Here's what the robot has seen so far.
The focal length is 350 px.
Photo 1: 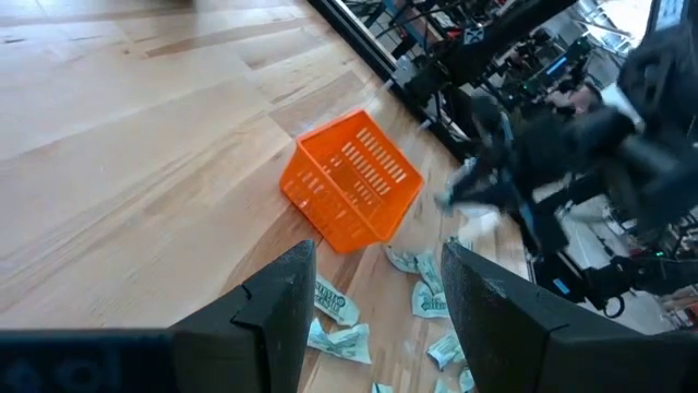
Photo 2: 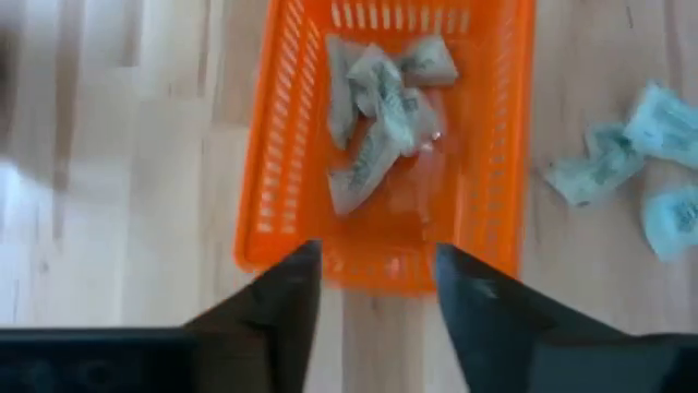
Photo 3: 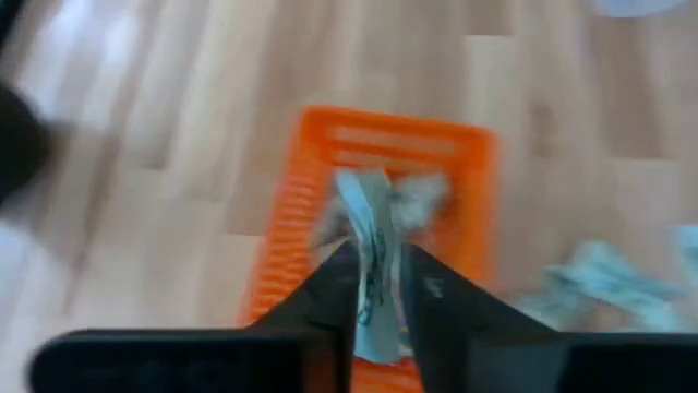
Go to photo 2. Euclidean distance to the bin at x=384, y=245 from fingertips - 8.3 cm
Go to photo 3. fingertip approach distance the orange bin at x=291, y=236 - 10.0 cm
